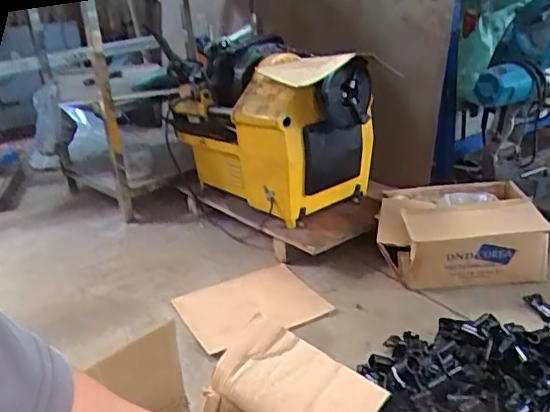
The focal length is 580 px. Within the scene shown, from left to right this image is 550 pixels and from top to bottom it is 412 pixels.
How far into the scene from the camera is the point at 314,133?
1506 millimetres

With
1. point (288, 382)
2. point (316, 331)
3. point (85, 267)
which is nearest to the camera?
point (288, 382)

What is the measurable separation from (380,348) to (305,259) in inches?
15.44

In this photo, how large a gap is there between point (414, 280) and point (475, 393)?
1.540ft

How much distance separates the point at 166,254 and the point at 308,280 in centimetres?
48.1

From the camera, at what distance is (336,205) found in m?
1.676

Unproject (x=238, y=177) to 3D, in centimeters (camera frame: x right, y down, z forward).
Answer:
(-10.7, -8.3, 170.2)

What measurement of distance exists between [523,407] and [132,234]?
1.296 meters

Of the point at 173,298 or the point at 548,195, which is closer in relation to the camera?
the point at 173,298

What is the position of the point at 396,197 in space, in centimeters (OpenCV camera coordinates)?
(34.0, -2.4, 162.6)

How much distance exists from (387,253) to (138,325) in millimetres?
607

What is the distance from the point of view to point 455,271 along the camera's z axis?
4.332 ft

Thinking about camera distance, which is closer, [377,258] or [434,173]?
[377,258]

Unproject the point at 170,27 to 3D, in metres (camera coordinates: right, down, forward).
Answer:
(-0.480, -0.820, 2.670)

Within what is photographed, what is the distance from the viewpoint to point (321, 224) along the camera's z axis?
1.562 meters

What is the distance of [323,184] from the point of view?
1655mm

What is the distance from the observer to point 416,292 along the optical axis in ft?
4.395

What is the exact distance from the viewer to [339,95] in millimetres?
1480

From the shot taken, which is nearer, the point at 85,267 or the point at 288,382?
the point at 288,382

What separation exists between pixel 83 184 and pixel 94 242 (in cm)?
43.1

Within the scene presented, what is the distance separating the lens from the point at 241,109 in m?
1.592

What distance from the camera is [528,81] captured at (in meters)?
1.407

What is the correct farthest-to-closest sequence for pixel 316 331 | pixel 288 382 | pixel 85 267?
1. pixel 85 267
2. pixel 316 331
3. pixel 288 382
